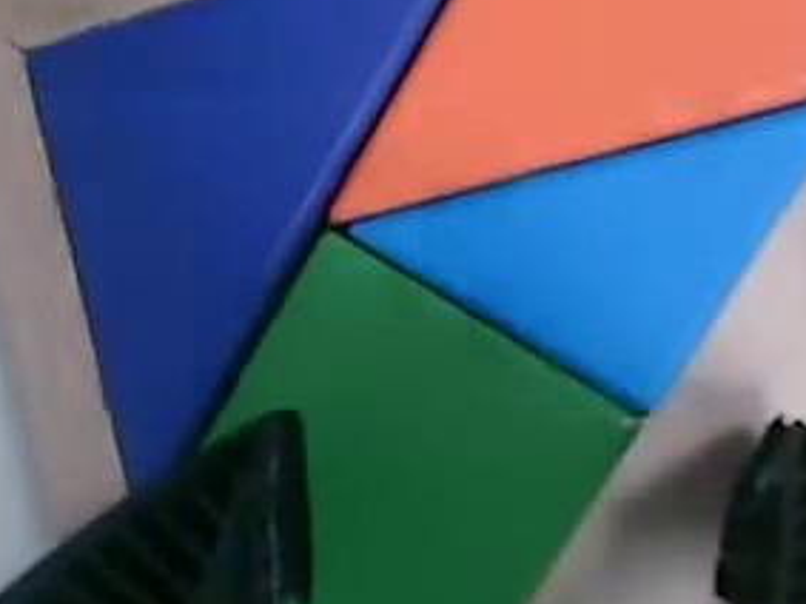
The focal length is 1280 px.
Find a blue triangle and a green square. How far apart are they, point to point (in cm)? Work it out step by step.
Blue triangle: at (608, 260), depth ≈ 14.4 cm
Green square: at (462, 454), depth ≈ 14.6 cm
Offset in the image plane ≈ 2.7 cm
Depth offset = 14.6 - 14.4 = 0.2 cm
Distance = √(offset in the image plane² + depth offset²) = √(2.7² + 0.2²) = 2.7 cm
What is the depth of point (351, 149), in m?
0.151
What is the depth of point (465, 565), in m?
0.147
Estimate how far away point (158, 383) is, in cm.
15.5
